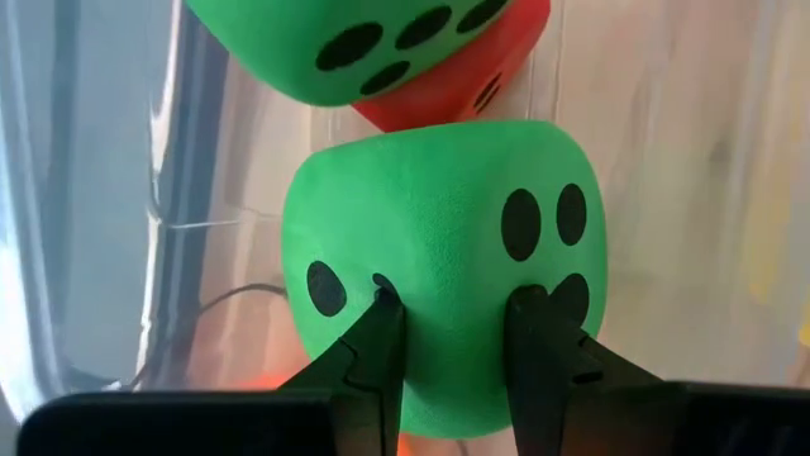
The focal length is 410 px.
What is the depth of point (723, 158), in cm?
19.9
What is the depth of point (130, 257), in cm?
27.6
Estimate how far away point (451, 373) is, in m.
0.087
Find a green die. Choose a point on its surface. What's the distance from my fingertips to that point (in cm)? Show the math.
Where the fingertips would meet: at (446, 304), depth: about 11.0 cm
Green die: at (446, 213), depth: about 8.4 cm
Ahead = object depth - fingertip depth = 8.4 - 11.0 = -2.6 cm
Right of the fingertips: about -0.2 cm
Down from the fingertips: about -2.3 cm
Total distance = sqrt(ahead^2 + right^2 + down^2) = sqrt((-2.6)^2 + (-0.2)^2 + (-2.3)^2) = 3.5 cm
